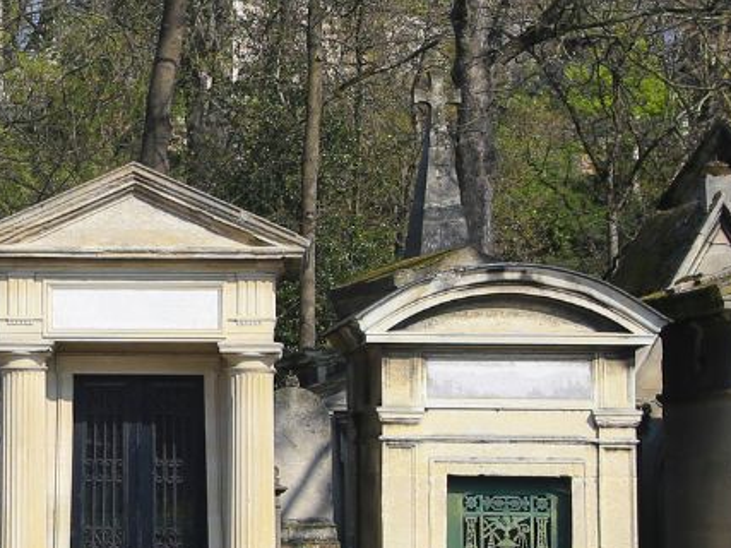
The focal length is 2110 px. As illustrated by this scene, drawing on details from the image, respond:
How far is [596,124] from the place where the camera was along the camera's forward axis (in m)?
29.4

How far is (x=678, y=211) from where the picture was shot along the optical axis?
595 inches

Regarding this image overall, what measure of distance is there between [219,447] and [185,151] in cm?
1680

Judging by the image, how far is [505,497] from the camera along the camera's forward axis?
1240 centimetres

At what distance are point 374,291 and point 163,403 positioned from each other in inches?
92.0

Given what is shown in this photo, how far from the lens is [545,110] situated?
3122cm

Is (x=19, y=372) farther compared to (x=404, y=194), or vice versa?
(x=404, y=194)

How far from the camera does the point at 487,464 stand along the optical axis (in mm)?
12308

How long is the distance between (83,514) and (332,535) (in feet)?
25.6

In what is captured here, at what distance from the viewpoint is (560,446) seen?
40.6ft

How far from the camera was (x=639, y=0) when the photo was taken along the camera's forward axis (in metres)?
25.3

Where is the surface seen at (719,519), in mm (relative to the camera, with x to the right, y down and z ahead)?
(1927, 1376, 12501)

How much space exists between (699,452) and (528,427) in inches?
42.7

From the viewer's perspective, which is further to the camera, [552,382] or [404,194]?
[404,194]

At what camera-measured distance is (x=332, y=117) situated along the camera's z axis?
28.9m

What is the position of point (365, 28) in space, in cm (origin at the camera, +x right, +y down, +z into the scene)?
(-3, -329, 2898)

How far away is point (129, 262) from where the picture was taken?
39.2 feet

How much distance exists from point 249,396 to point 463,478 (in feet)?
4.23

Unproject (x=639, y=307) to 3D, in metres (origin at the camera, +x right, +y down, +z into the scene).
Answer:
(1.47, 0.19, 12.32)

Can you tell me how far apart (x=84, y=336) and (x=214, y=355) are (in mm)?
904
